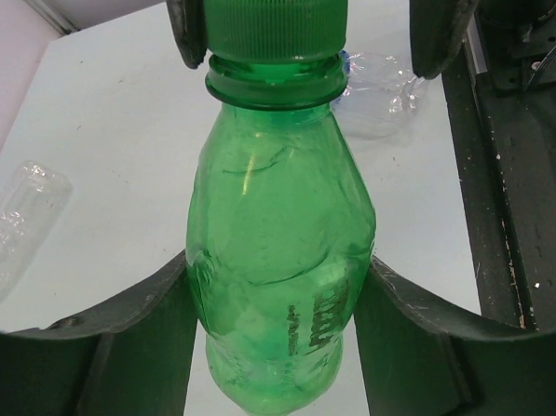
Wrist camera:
distance from camera to the bottle seen at [279, 246]?
9.3 cm
Are the camera and the surface at [525, 73] separated by more than 80 cm? Return a boolean.
False
How far is the surface at [441, 411] from where the picture was taken?
6.8 cm
Depth reading at the green cap seen at [272, 16]?
6.8 cm
Which is farther from the spot the photo was taken from, the surface at [339, 193] or the surface at [368, 363]?
The surface at [368, 363]
